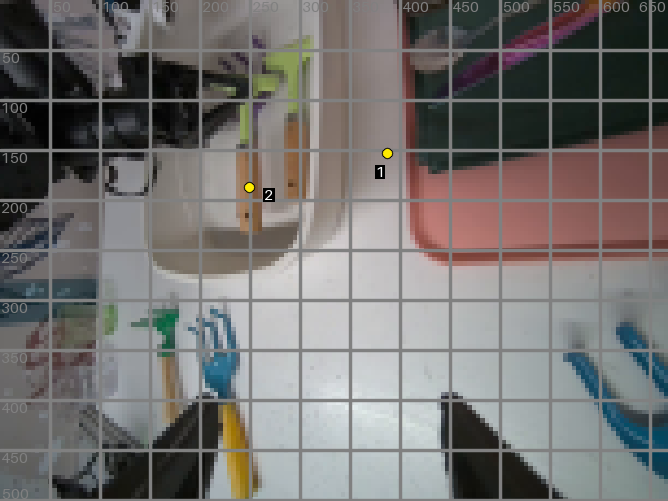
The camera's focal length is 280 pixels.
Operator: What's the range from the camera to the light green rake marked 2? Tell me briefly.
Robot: Somewhere near 302 millimetres.
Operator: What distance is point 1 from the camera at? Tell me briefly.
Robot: Looks like 270 millimetres.
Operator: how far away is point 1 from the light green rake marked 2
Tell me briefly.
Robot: roughly 148 millimetres
